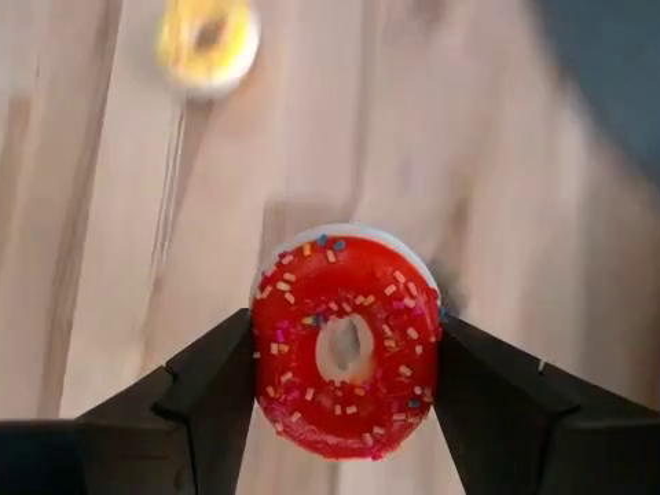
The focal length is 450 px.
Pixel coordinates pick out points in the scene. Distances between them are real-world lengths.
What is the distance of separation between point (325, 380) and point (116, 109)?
19.6 cm

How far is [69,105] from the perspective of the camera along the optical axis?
0.227 meters

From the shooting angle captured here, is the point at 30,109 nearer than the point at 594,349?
No

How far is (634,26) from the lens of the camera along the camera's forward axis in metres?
0.195

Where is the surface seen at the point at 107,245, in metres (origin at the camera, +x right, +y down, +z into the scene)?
(-0.111, -0.001, 0.215)

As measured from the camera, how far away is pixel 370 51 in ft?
0.682

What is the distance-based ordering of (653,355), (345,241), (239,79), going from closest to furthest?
(345,241)
(653,355)
(239,79)

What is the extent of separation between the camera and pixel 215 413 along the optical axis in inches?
2.68

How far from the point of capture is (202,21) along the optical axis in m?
0.199

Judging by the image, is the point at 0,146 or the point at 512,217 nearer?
the point at 512,217

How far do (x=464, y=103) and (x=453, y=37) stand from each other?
0.105 feet

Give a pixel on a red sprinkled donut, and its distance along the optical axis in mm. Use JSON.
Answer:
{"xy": [327, 281], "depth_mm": 89}

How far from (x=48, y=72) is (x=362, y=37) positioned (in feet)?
0.556

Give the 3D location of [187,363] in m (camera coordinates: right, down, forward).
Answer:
(-0.024, 0.020, 0.073)

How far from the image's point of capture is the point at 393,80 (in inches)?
8.06

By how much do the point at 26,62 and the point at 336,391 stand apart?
0.846 feet

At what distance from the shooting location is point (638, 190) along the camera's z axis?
0.610ft

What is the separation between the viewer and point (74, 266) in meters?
0.215
